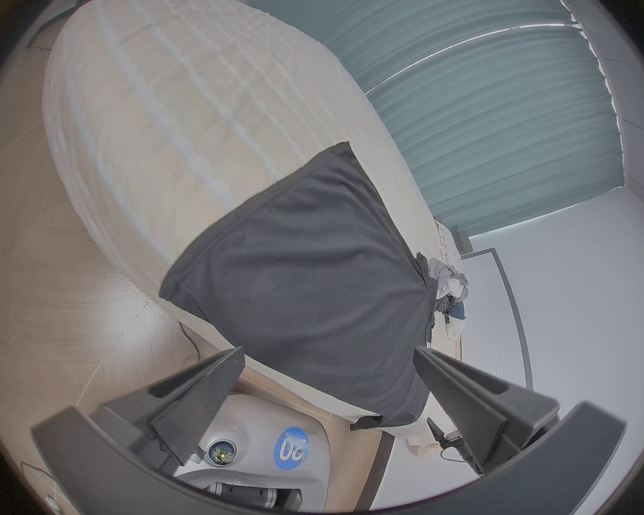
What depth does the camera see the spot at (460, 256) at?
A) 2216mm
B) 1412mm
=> B
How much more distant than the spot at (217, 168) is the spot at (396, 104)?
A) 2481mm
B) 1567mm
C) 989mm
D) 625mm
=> C
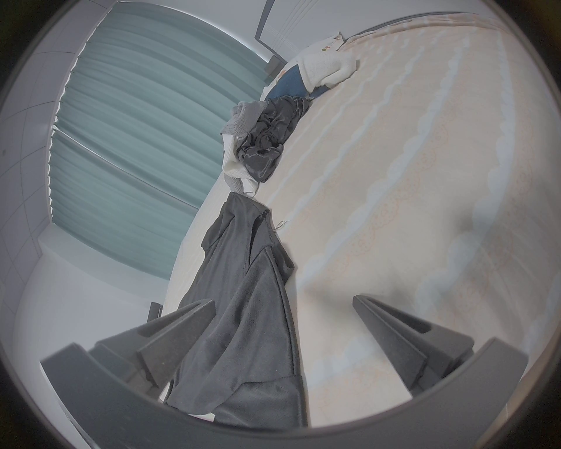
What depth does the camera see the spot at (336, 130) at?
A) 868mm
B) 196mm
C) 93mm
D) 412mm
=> B
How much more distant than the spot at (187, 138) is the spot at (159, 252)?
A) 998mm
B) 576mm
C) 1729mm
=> B
